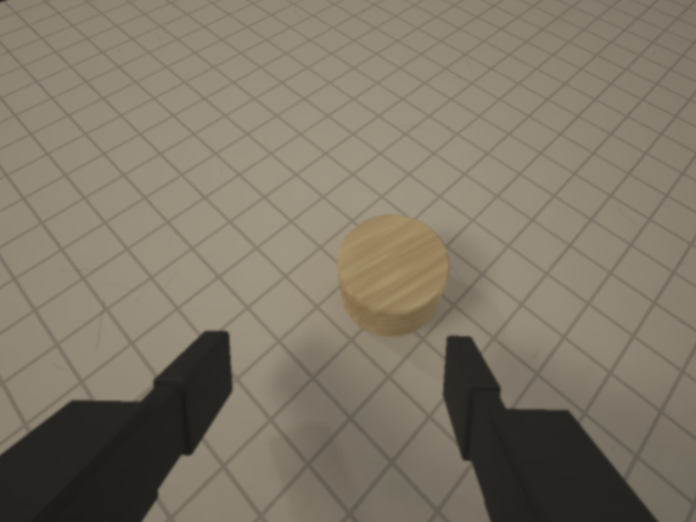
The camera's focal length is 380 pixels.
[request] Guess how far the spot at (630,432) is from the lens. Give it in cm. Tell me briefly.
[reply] 12.9 centimetres, roughly.
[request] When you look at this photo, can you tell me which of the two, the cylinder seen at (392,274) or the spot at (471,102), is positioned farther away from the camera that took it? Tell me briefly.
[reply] The more distant is the spot at (471,102).
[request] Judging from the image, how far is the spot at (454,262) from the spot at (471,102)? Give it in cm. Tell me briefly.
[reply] Straight line: 10.5 centimetres.
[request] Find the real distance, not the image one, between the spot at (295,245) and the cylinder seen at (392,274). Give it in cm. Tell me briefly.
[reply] I'd say 5.6 centimetres.
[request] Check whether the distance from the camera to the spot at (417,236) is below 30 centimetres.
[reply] yep
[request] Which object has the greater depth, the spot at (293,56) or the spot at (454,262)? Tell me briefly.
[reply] The spot at (293,56) is the farther one.
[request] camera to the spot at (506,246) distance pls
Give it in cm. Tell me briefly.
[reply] 16.7 centimetres or so.
